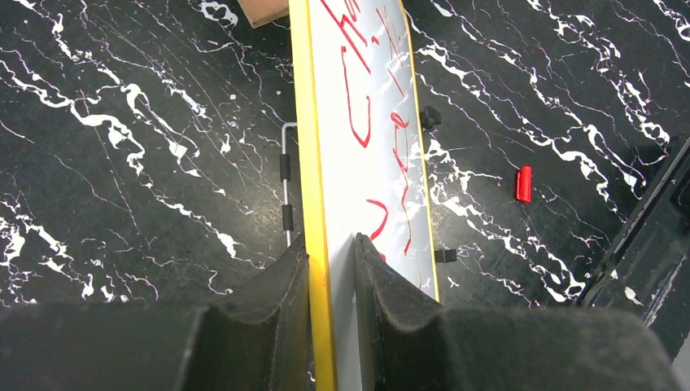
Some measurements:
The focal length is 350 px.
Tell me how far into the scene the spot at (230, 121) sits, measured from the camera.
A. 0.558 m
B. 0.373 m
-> B
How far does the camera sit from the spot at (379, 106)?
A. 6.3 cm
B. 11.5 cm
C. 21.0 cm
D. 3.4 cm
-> C
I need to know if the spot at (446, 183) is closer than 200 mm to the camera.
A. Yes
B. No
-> B
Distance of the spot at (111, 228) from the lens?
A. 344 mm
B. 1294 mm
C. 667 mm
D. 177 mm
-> A
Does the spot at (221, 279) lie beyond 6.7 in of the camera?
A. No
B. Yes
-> B
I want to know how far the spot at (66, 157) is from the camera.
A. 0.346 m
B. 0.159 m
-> A
